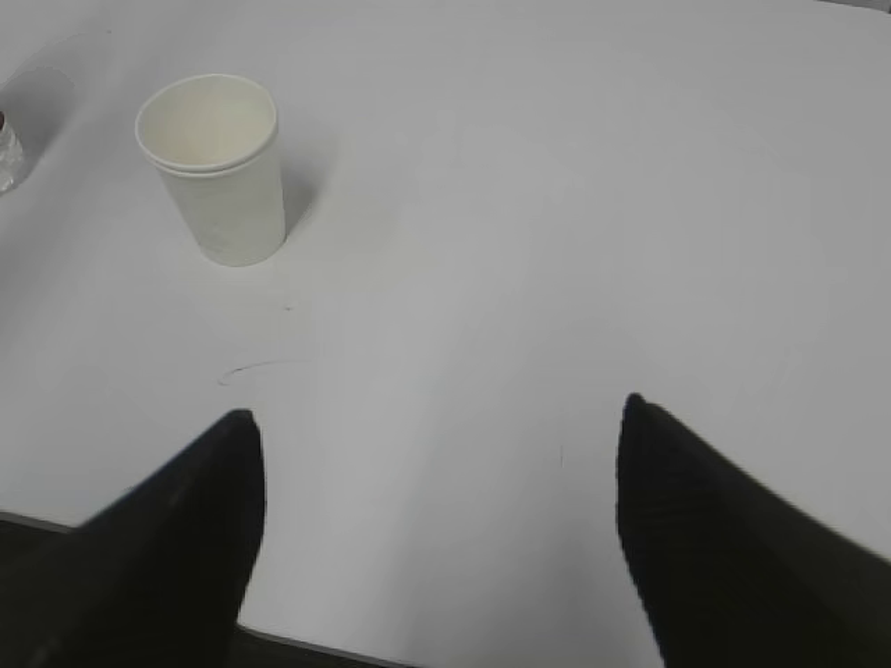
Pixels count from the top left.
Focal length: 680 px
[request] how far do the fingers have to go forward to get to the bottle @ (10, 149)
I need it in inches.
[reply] 13.9
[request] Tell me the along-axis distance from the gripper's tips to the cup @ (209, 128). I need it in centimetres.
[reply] 29.9
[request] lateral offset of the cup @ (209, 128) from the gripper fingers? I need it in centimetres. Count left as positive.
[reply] +12.5
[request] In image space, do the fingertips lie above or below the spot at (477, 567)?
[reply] Above
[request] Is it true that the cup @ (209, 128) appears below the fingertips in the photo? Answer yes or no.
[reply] No
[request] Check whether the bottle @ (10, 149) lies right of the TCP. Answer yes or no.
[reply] No
